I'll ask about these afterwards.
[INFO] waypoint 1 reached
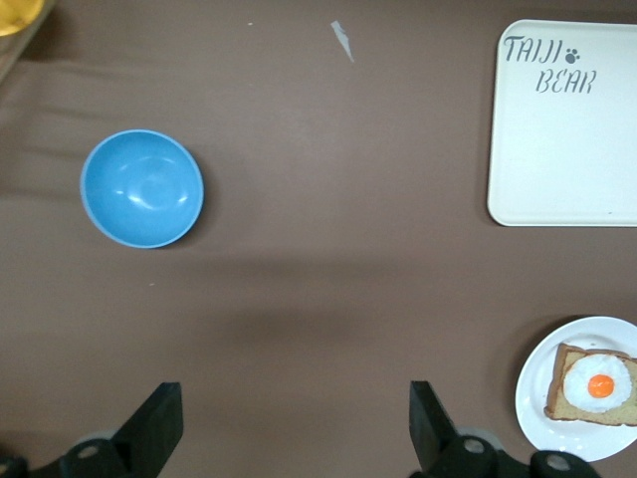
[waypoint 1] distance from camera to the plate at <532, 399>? 56.2 centimetres
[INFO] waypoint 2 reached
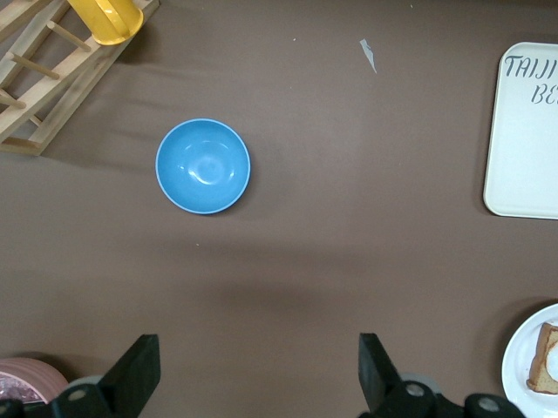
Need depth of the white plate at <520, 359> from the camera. 55.5 centimetres
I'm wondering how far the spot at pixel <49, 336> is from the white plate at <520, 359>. 78.1 centimetres
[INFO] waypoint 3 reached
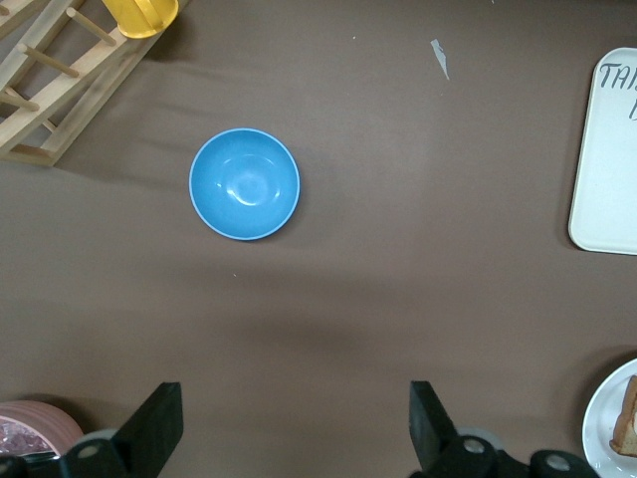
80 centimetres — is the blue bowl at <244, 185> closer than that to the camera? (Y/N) Y
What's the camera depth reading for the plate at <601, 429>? 55.0 centimetres
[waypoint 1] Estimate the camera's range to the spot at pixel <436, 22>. 48.7 centimetres
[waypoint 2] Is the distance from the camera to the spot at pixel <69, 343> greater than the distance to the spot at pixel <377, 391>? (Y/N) Y
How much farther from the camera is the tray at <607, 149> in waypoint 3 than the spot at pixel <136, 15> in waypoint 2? 7.0 centimetres
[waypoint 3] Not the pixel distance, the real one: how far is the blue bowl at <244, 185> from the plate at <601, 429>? 61.2 centimetres
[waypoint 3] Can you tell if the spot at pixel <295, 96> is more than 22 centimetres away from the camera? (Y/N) Y
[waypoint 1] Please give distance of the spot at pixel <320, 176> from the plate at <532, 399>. 44.8 centimetres
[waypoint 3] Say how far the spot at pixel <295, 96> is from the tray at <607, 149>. 42.4 centimetres
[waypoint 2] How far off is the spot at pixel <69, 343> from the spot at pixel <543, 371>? 77.5 centimetres
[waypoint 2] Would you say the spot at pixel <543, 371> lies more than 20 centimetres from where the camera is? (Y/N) Y
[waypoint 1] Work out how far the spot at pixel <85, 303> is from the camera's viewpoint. 49.9 centimetres
